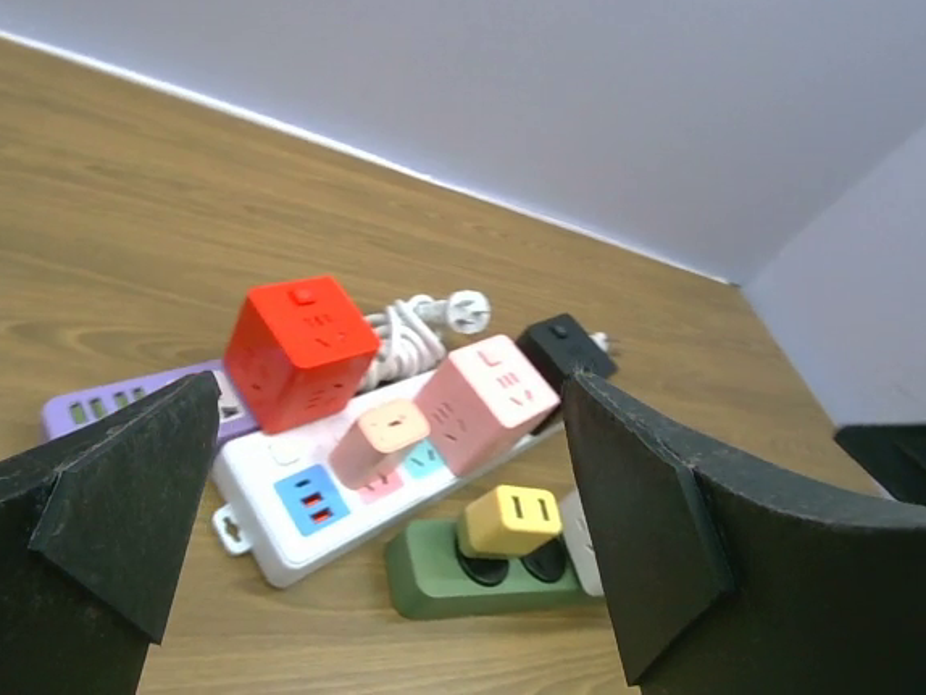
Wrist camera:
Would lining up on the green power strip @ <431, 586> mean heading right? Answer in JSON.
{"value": true}
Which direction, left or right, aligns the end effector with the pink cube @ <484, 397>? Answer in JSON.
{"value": "right"}
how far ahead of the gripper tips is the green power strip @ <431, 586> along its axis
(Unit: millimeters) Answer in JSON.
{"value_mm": 19}
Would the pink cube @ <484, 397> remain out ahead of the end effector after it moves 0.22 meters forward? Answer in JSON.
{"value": false}
